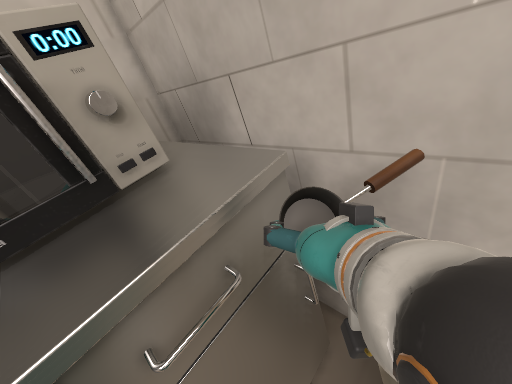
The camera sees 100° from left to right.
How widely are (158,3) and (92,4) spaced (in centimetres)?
29.1

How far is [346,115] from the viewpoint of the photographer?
420 mm

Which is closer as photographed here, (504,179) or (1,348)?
(1,348)

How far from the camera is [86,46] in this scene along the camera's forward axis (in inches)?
13.30

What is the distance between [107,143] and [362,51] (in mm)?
454

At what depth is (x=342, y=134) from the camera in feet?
1.473

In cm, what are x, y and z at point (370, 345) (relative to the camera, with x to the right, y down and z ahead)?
(4.7, 6.3, 8.8)

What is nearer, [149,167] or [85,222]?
[85,222]

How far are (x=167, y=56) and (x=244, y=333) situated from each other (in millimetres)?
782

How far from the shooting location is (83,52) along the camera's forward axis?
0.337 metres

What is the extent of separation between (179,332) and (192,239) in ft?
0.465

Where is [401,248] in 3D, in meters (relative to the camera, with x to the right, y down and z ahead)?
(0.070, 0.027, 0.105)

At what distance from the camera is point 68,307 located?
22.4 centimetres

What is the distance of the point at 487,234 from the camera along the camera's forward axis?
382 mm

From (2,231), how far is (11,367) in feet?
0.725

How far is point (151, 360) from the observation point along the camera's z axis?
0.257 metres

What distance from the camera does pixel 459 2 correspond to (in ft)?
0.836

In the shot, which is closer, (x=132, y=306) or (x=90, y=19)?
(x=132, y=306)

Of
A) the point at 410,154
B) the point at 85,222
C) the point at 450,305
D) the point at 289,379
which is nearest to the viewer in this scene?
the point at 450,305

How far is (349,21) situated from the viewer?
1.089 feet

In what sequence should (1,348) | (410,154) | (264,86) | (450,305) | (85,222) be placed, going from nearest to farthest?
(450,305)
(1,348)
(410,154)
(85,222)
(264,86)

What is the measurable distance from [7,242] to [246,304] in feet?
1.248

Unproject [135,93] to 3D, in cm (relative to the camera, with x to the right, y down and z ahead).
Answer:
(-44.7, -36.6, 80.4)
